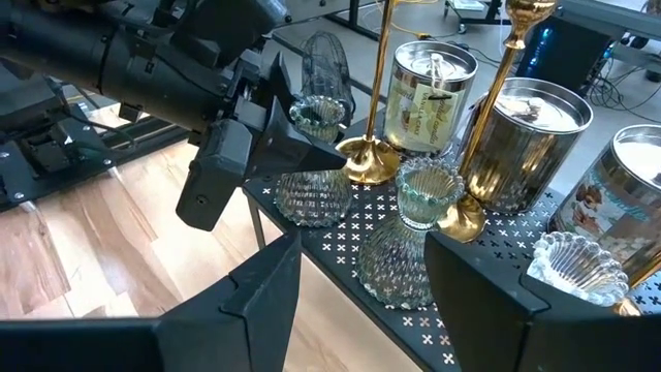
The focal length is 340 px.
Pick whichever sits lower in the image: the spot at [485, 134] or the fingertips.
the fingertips
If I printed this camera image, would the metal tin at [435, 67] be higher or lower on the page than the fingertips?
higher
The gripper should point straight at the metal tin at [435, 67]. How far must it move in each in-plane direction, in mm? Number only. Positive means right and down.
(+74, -51)
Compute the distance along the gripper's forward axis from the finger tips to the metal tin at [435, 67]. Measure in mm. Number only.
212
